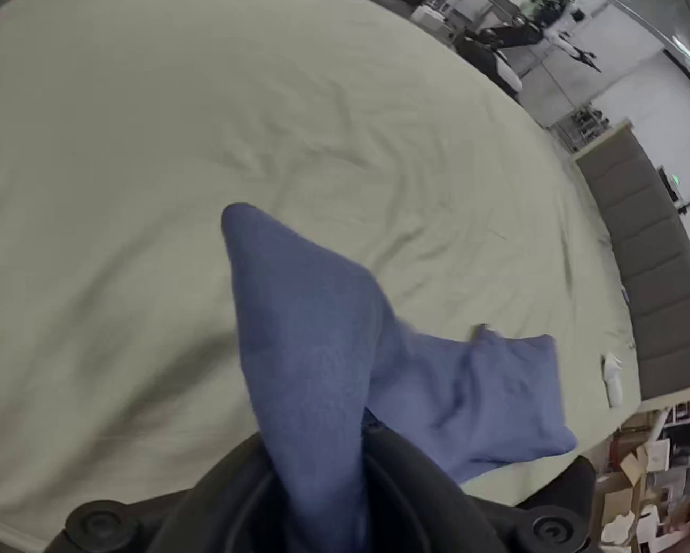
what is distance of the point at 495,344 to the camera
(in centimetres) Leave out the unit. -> 32
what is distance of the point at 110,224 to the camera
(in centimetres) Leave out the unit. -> 19
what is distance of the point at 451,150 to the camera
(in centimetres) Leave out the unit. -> 46
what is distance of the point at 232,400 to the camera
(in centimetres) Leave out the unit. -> 19
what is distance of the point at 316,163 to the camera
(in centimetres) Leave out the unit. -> 31
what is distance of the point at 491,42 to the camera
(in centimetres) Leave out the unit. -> 185
